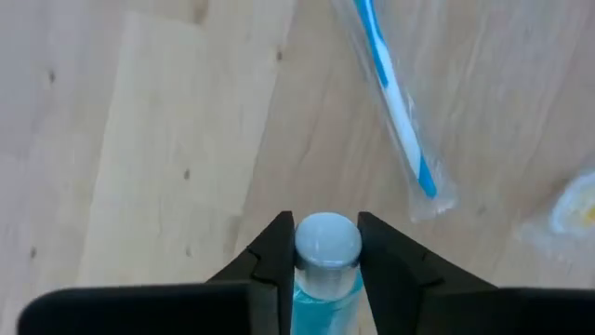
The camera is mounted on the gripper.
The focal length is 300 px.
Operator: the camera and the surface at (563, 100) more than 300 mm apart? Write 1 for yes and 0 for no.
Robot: 0
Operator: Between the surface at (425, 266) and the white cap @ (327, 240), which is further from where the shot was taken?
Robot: The white cap @ (327, 240) is further.
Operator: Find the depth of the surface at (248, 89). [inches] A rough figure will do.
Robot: Looks like 7 in.
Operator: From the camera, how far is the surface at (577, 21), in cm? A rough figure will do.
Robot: I'd say 15 cm.
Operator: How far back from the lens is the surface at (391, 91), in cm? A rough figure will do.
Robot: I'd estimate 16 cm.
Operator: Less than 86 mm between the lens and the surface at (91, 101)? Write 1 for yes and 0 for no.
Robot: 0
